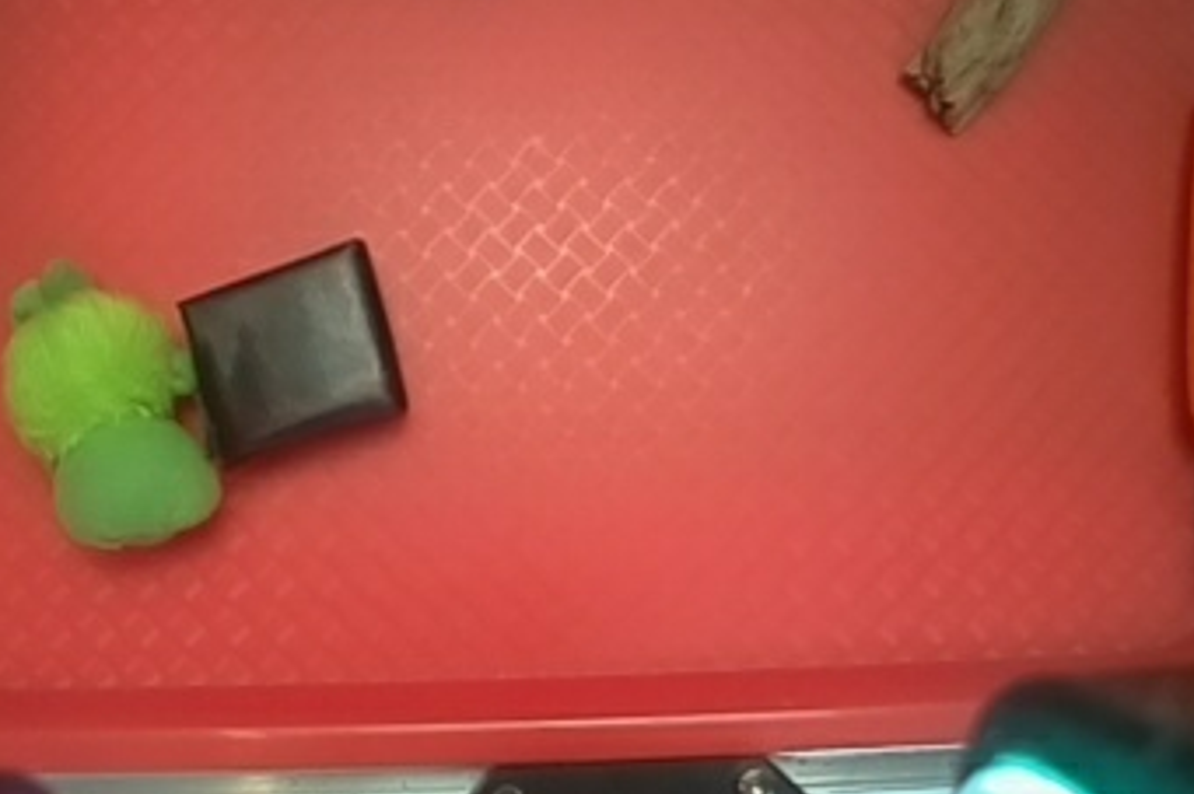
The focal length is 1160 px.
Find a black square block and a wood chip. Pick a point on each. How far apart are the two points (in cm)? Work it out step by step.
Black square block: at (295, 344), depth ≈ 29.4 cm
Wood chip: at (999, 26), depth ≈ 31.1 cm
Gap across the image ≈ 20.8 cm
Depth gap = 31.1 - 29.4 = 1.7 cm
Straight-line distance = √(gap across the image² + depth gap²) = √(20.8² + 1.7²) = 20.9 cm
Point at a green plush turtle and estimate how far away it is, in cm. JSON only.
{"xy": [96, 407], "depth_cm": 28.5}
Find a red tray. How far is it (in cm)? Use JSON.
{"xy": [709, 638], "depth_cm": 30.4}
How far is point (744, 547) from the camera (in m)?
0.307
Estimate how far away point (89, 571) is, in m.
0.302
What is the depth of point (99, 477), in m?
0.282
